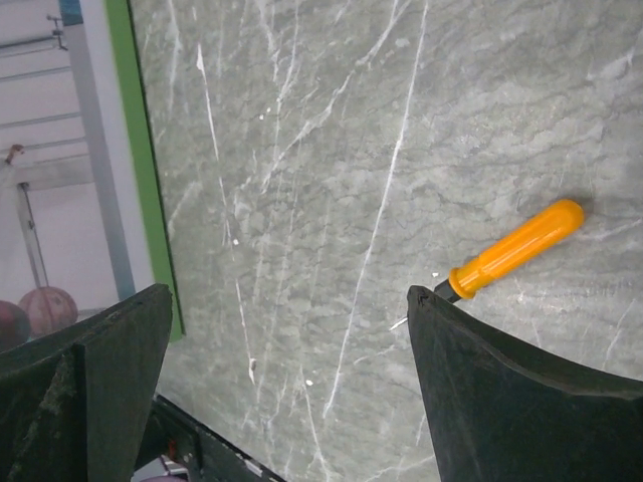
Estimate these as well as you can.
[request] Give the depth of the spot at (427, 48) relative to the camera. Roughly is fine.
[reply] 24 centimetres or so.
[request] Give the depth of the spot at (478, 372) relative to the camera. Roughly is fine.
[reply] 9 centimetres or so.
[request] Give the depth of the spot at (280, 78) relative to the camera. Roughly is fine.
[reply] 32 centimetres or so.
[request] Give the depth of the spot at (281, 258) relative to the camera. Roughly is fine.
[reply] 37 centimetres or so.
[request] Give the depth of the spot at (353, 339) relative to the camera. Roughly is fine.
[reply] 33 centimetres or so.
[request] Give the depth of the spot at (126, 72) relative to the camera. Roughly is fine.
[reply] 44 centimetres or so.
